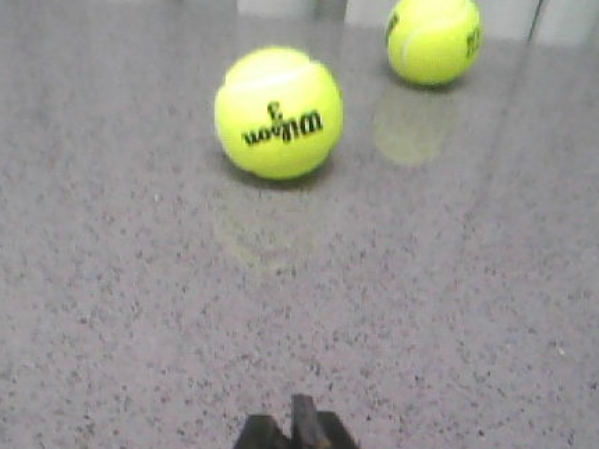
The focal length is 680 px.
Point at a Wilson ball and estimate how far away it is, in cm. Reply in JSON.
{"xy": [279, 98], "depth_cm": 35.6}
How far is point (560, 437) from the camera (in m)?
0.260
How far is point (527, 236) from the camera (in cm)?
36.6
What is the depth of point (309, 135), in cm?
36.3
